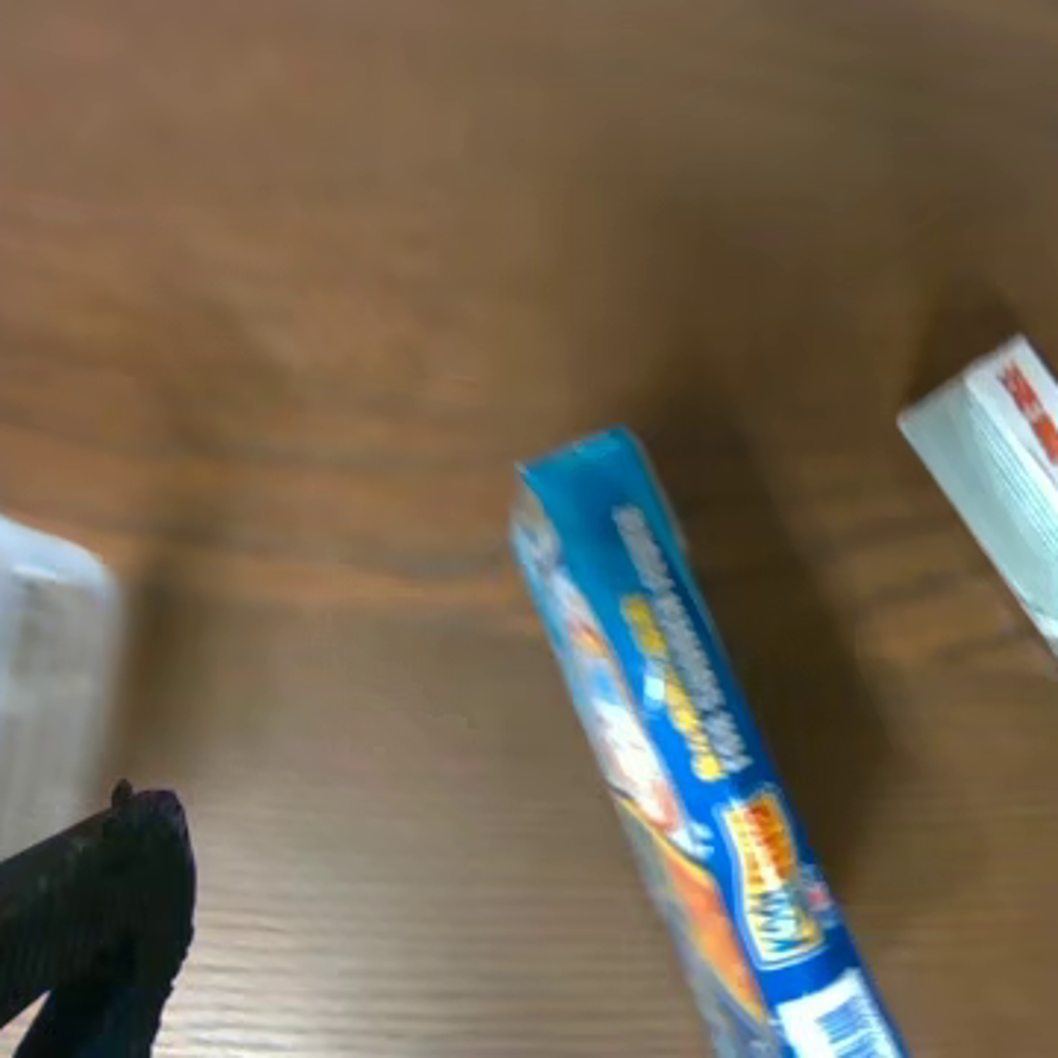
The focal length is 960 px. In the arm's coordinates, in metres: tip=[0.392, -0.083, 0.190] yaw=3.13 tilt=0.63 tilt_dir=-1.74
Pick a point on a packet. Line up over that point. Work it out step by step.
Packet: at (730, 868)
Spot straight below the gripper: (585, 762)
Offset right in the picture: about 0.025 m
Offset up in the picture: about -0.015 m
Picture right, in the arm's axes = (cos(yaw), sin(yaw)) = (cos(3.13), sin(3.13)) = (-1.000, 0.012)
Picture up, in the arm's axes = (-sin(yaw), cos(yaw)) = (-0.012, -1.000)
Move = offset right * picture right + offset up * picture up = 0.025 * (-1.000, 0.012) + (-0.015) * (-0.012, -1.000) = (-0.025, 0.015) m
Goal = tip + move = (0.392, -0.083) + (-0.025, 0.015) = (0.367, -0.068) m
Length of the move = sqrt((-0.025)^2 + 0.015^2) = 0.029 m
Already lined up (within 0.02 m)? 0.029 >= 0.02, so no
